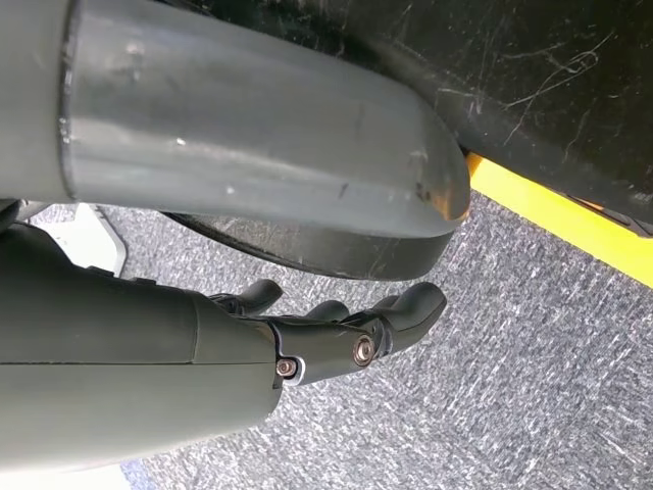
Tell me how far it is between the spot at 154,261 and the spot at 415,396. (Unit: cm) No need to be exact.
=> 56 centimeters
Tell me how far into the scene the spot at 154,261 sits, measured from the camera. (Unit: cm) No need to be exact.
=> 87 centimeters
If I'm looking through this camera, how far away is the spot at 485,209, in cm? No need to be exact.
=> 54 centimeters
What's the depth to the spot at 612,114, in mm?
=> 90 millimeters
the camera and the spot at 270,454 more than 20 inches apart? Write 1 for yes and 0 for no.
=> 1
